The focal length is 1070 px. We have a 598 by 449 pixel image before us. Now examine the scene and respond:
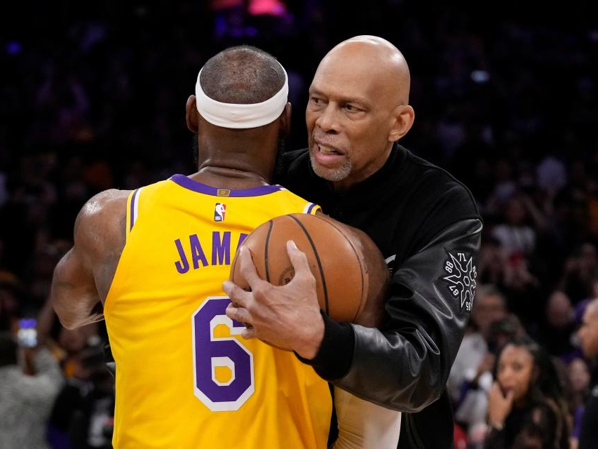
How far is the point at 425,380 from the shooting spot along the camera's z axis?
2.62m

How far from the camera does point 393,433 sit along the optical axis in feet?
9.67

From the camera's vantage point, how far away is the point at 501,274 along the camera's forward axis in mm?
9608

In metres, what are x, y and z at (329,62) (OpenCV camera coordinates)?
(0.09, -0.46, 3.06)

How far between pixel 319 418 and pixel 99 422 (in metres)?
4.42

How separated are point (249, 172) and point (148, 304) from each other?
1.49 ft

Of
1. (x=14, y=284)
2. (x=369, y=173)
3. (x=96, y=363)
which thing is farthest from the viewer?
(x=14, y=284)

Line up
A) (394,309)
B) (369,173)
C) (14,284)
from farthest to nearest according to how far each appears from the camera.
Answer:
(14,284)
(369,173)
(394,309)

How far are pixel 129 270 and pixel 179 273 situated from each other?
0.14 m

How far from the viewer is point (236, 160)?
9.61 ft

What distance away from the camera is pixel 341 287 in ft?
8.48

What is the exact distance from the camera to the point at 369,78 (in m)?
3.03

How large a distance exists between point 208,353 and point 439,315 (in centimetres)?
61

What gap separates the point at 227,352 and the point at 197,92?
2.43 feet

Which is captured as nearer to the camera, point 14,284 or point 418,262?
point 418,262

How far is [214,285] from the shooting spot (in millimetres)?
2762

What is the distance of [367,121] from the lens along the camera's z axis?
3.06 metres

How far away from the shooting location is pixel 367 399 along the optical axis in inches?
102

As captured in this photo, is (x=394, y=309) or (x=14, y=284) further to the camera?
(x=14, y=284)

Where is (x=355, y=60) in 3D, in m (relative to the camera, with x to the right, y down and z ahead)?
(0.16, -0.47, 3.03)

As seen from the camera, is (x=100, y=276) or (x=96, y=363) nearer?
(x=100, y=276)

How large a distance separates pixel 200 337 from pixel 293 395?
0.29 m

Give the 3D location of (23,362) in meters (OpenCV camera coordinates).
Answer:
(-1.99, 1.00, 7.70)
